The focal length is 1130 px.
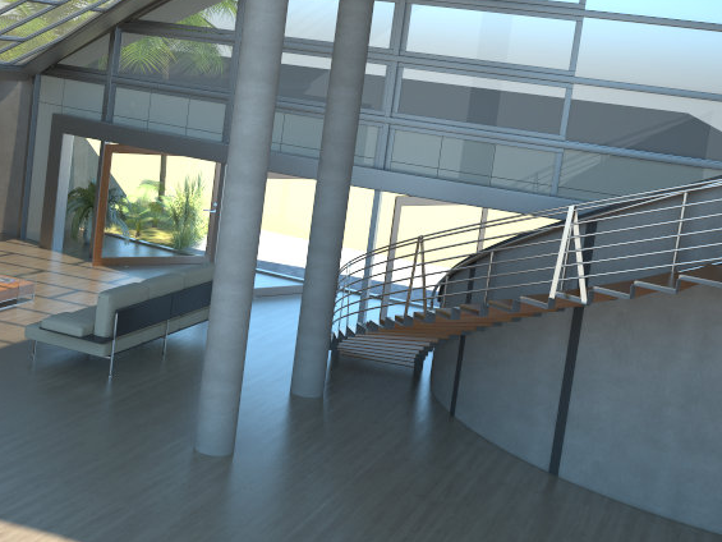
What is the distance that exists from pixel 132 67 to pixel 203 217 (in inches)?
113

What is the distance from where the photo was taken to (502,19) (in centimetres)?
1546

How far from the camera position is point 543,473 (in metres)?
11.4

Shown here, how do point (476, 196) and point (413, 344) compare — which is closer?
point (413, 344)

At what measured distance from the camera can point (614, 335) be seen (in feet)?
35.5

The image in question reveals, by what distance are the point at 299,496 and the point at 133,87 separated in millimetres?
9847

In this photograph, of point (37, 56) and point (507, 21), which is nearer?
point (507, 21)

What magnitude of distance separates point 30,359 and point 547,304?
19.8ft

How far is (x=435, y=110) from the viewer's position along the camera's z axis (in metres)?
15.9

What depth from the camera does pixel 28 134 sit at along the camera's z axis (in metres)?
19.1

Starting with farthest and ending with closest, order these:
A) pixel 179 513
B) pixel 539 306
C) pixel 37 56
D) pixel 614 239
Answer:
pixel 37 56 > pixel 614 239 > pixel 539 306 > pixel 179 513

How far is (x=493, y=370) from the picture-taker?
12050 mm

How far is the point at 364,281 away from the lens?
1653 cm

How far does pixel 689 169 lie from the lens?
15197mm

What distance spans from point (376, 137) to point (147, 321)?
487 cm

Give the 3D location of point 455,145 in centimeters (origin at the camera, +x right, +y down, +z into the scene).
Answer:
(132, -177, 1589)

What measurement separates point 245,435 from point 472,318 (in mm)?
2501

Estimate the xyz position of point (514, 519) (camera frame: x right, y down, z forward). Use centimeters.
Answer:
(132, 214, 1011)

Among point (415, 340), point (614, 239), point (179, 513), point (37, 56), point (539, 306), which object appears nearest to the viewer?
point (179, 513)

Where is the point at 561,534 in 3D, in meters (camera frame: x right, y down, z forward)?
(1.69, 2.23, 9.93)

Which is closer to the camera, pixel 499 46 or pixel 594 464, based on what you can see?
pixel 594 464

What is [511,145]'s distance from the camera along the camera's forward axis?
51.4 feet

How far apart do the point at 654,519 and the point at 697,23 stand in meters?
7.12
